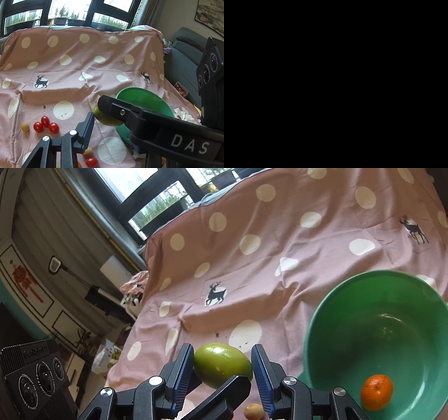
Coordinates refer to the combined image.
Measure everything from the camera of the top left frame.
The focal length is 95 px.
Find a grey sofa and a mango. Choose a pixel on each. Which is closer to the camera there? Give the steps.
Grey sofa: at (183, 62), depth ≈ 63.7 cm
Mango: at (107, 119), depth ≈ 10.8 cm
Compare the depths: 10.8 < 63.7
Answer: mango
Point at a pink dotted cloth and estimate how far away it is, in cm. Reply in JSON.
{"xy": [81, 70], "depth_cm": 43.8}
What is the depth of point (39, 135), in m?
0.17
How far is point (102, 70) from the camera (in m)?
0.49
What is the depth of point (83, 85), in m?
0.32
